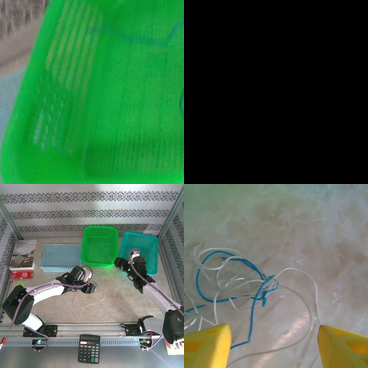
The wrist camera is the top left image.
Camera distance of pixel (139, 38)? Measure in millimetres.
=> 425 mm
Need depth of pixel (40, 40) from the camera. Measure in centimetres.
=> 41.0 cm
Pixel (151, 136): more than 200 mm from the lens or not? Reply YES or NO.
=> YES
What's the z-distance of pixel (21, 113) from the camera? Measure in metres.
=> 0.363 m
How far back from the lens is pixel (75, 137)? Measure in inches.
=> 15.3 in
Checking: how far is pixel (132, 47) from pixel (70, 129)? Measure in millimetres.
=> 144 mm
